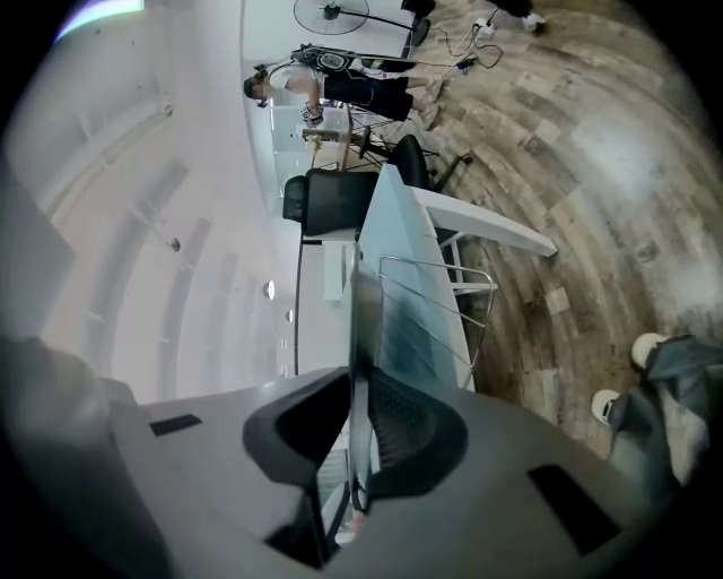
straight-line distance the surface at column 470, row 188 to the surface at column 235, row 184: 3.718 meters
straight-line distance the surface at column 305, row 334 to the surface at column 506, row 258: 1.121 meters
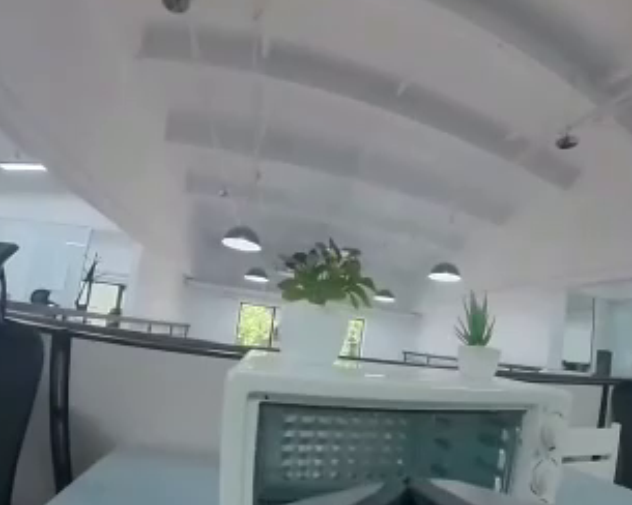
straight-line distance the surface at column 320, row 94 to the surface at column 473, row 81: 1.607 meters
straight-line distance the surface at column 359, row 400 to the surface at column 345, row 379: 0.024 meters
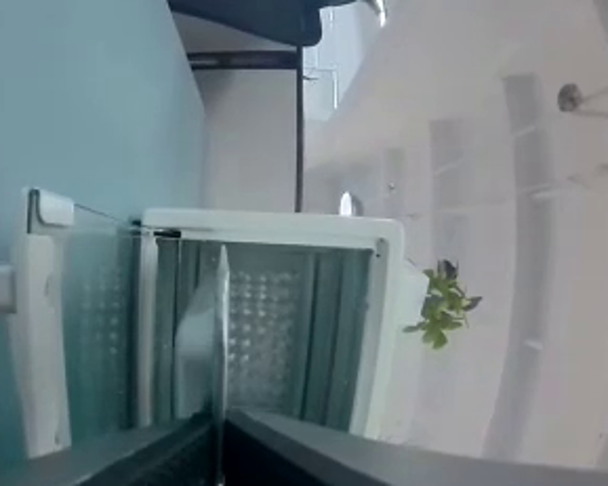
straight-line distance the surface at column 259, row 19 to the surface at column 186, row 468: 0.647 meters
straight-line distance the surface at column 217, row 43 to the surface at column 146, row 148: 0.590 meters
